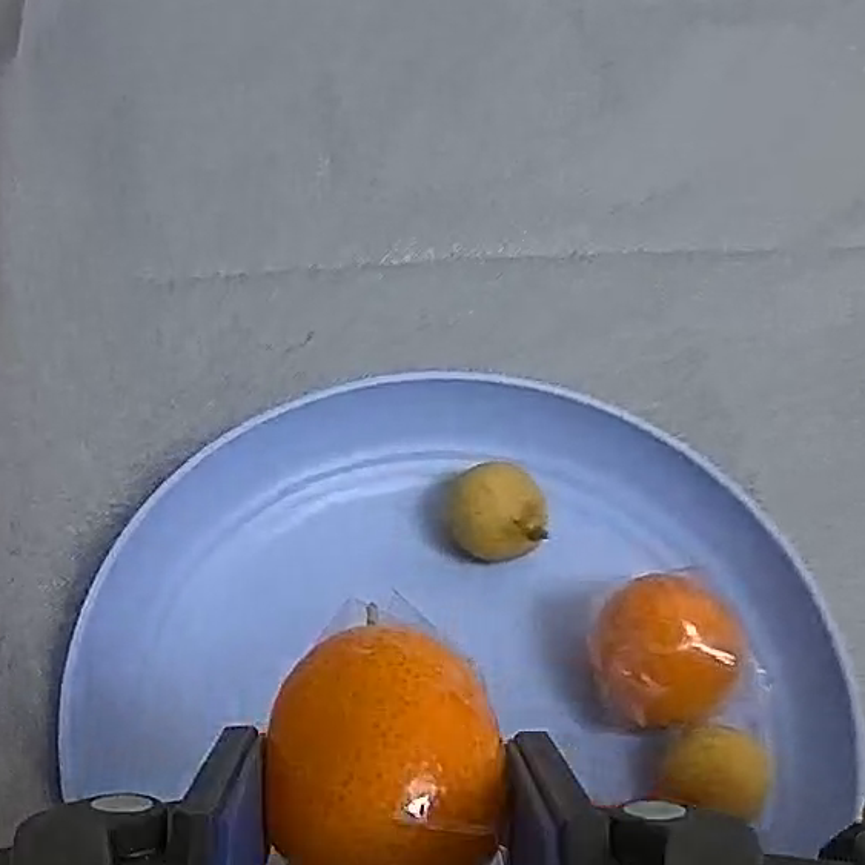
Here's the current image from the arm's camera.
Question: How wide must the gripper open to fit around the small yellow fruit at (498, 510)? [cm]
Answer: Roughly 2.6 centimeters

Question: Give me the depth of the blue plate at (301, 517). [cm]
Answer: Roughly 30.6 centimeters

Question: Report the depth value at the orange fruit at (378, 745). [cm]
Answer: Roughly 13.5 centimeters

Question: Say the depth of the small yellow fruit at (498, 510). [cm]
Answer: Roughly 30.0 centimeters

